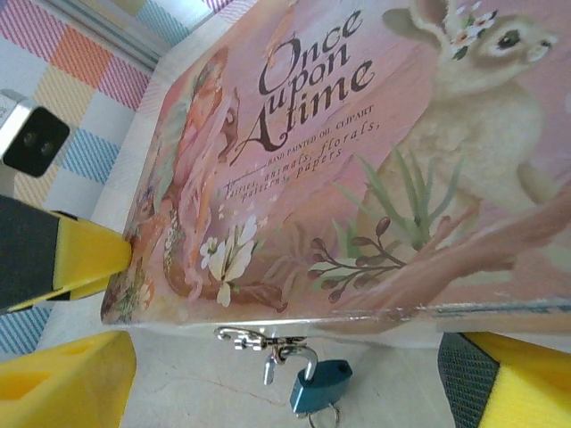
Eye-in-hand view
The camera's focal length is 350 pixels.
- What move do the gripper fingers need, in their own frame, to reach the padlock located at (x=314, y=394) (millimeters)? Roughly is fine.
- Right 13 mm, down 62 mm, forward 32 mm.
- Estimate the left/right move needed to align the gripper with the pink illustrated rectangular box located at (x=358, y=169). [millimeters] Roughly is fine.
- Right 19 mm.
- Gripper-frame vertical error to the pink illustrated rectangular box (millimeters)? Roughly is fine.
- Up 42 mm.
